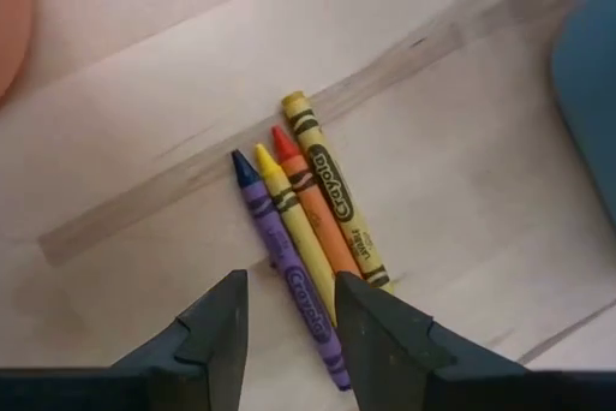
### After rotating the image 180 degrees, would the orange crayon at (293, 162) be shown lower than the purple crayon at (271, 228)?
yes

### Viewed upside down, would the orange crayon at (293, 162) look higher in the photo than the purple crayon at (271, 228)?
no

